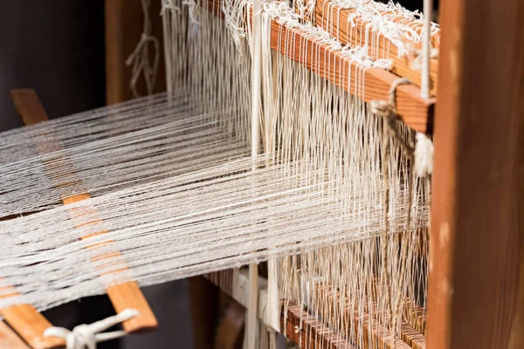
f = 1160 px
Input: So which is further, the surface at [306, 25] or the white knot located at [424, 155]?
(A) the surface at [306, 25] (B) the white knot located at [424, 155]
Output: (A)
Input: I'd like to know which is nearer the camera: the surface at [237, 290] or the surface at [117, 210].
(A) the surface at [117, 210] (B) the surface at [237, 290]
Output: (A)
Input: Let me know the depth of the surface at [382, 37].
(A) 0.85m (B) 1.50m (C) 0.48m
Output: (B)
